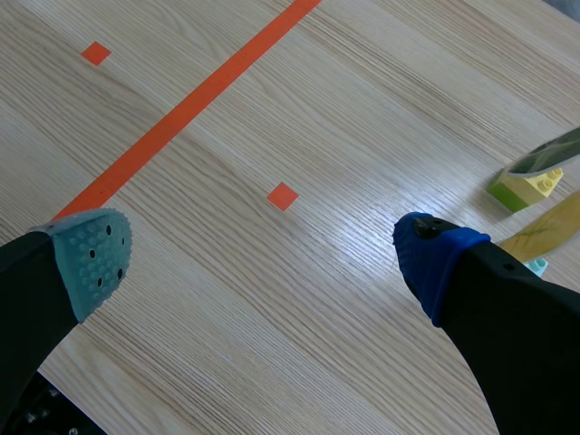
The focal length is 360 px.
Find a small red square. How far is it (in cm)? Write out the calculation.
Location: (283, 195)
Endpoints: (274, 204), (290, 188)
Size in the image = sqrt((290 - 274)**2 + (204 - 188)**2) = 23 px
Physical size ~ 2.0 cm
Distance from the camera = focal length * physical size / size in the image = 360 * 2.0 / 23 = 31.3 cm
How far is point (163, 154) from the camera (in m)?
0.31
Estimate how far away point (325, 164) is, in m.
0.33
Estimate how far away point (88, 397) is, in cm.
24.2
